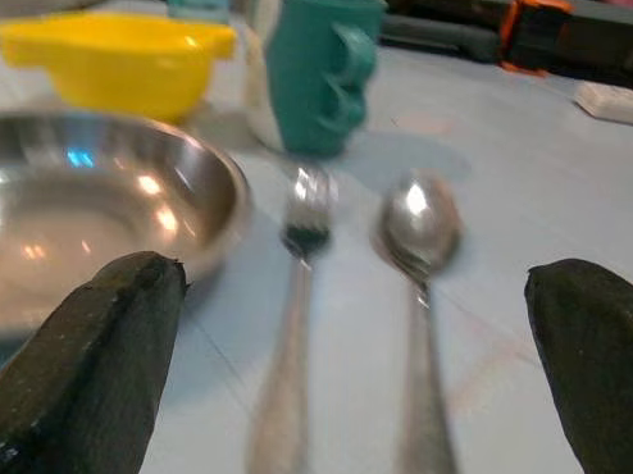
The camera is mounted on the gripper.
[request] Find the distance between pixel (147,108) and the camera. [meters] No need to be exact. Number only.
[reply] 0.31
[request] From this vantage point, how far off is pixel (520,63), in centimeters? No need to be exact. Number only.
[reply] 63
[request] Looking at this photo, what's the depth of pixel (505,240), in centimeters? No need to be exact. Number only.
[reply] 27
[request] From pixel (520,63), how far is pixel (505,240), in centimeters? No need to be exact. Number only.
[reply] 44
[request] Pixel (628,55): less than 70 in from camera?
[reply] Yes
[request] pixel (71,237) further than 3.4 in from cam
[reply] Yes
